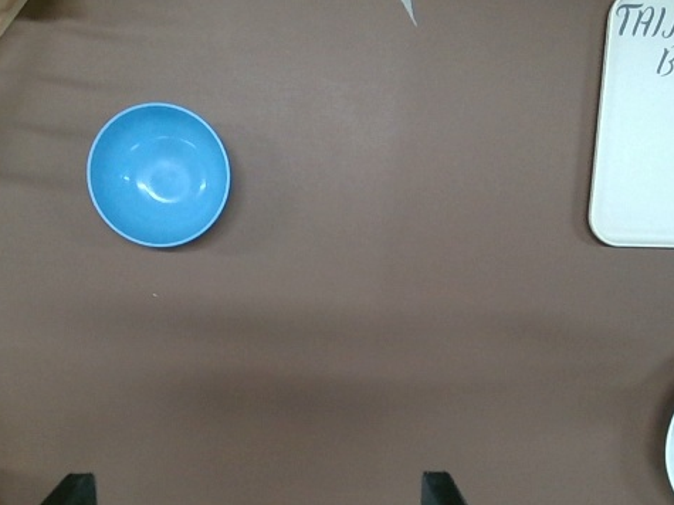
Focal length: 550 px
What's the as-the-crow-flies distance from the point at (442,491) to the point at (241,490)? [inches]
Around 20.7 in.
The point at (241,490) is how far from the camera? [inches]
The depth is 23.5 in.
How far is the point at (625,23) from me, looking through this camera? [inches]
Estimated at 23.2 in.
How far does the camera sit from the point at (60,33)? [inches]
Somewhere near 21.0 in.
